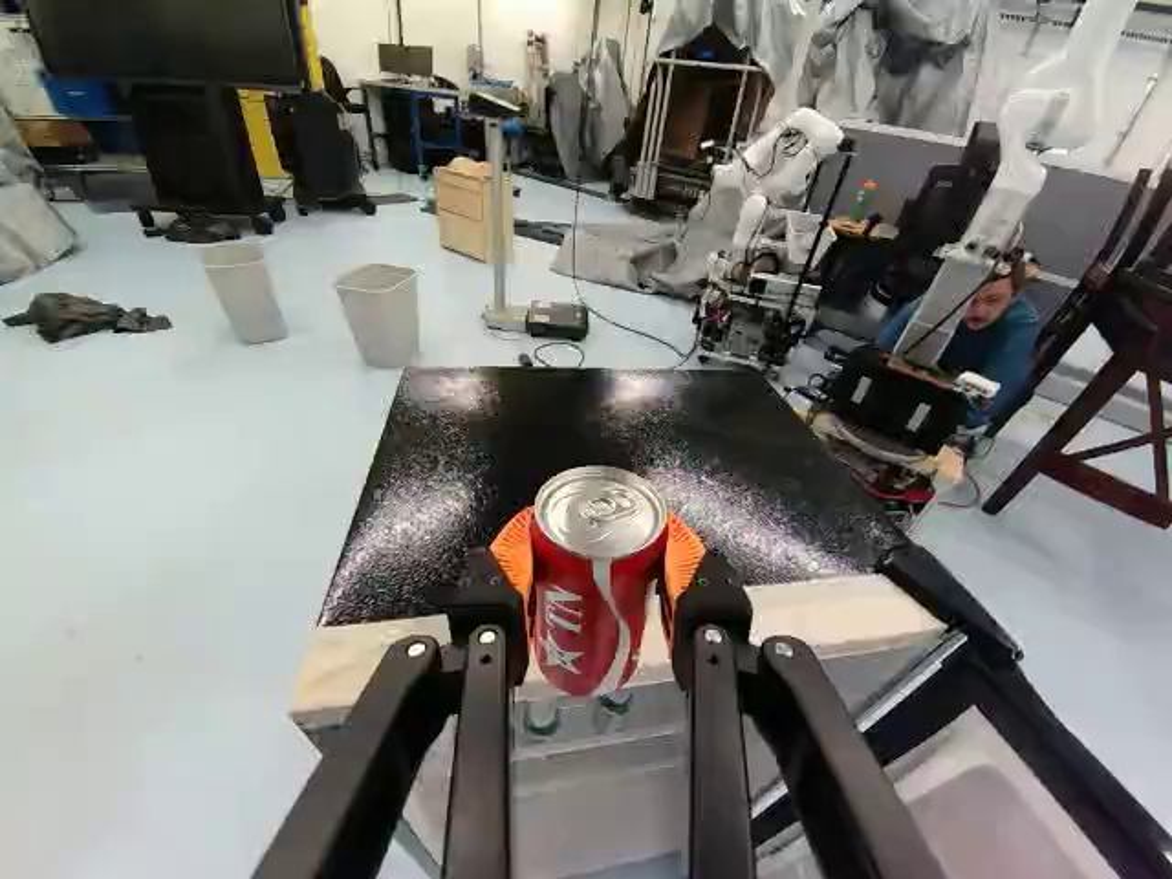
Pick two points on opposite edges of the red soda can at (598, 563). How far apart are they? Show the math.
Physical size ≈ 11.3 cm
Opposite edges: (598, 467), (598, 693)
Size in the image = 693 - 467 = 226 px
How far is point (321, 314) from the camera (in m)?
2.374
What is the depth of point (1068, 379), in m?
2.558
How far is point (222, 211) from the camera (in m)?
3.191
